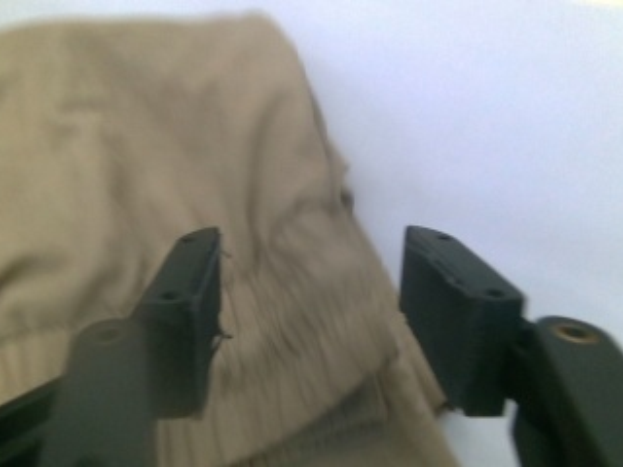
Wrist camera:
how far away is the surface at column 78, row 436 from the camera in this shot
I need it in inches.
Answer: around 1.8 in
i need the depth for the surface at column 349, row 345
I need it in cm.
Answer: around 13.0 cm
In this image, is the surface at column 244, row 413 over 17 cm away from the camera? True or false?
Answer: false
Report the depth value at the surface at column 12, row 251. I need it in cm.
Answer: around 15.2 cm
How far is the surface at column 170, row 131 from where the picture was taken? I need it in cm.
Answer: around 18.4 cm
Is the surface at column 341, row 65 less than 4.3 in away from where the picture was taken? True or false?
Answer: false
